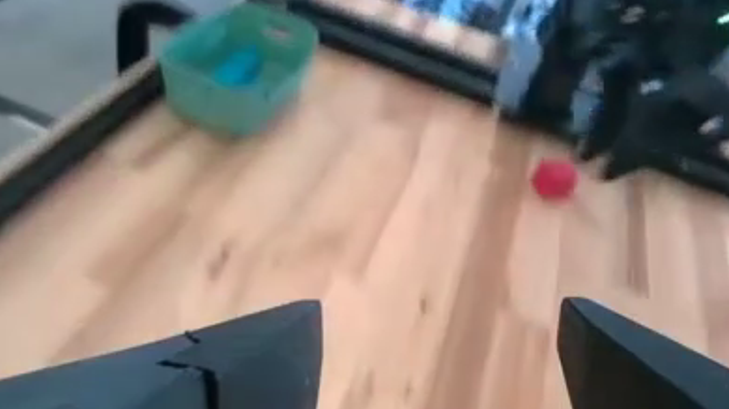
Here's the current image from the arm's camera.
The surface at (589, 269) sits 543 millimetres from the camera.
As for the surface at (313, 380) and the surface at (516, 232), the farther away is the surface at (516, 232).
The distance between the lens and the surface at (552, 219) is 586 millimetres.
